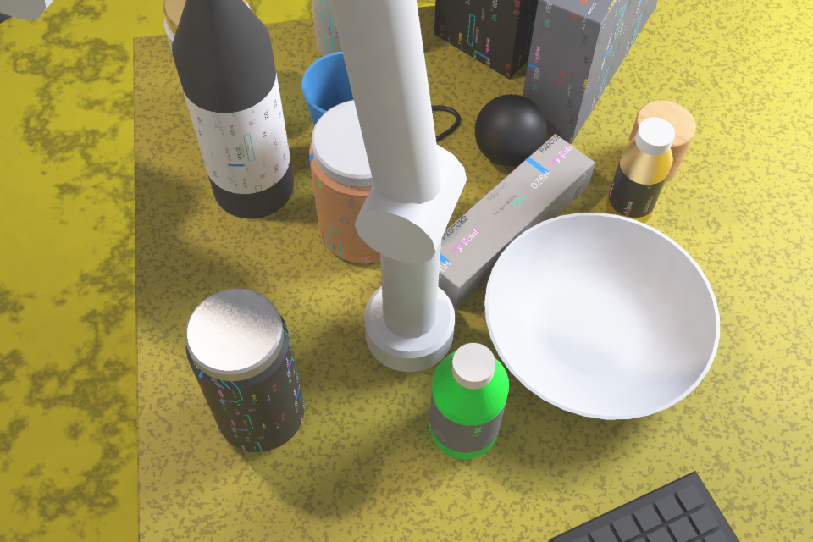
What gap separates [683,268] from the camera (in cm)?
81.3

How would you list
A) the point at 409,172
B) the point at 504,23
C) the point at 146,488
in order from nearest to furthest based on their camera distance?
the point at 409,172 → the point at 146,488 → the point at 504,23

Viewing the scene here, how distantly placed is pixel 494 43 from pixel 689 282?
1.011 feet

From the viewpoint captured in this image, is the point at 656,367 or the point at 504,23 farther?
the point at 504,23

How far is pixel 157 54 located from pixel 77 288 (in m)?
0.772

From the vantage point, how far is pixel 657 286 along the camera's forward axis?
82.6 centimetres

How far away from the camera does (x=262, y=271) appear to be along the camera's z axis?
2.783 feet

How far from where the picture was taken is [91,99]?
1.852 meters

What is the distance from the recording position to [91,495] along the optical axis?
4.774ft

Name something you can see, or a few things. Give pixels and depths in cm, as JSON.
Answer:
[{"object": "bowl", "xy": [602, 316], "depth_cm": 82.2}]

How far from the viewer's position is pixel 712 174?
904 millimetres

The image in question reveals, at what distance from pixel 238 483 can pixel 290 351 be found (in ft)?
0.468

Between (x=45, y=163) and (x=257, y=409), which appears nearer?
(x=257, y=409)

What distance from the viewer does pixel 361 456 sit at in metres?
0.762

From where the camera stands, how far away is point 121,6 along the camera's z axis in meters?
1.979

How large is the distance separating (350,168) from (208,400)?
20.7 centimetres

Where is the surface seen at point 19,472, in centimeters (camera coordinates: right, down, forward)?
(-60.0, 31.3, 147.3)

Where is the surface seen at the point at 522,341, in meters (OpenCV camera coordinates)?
(0.098, 0.060, 0.802)
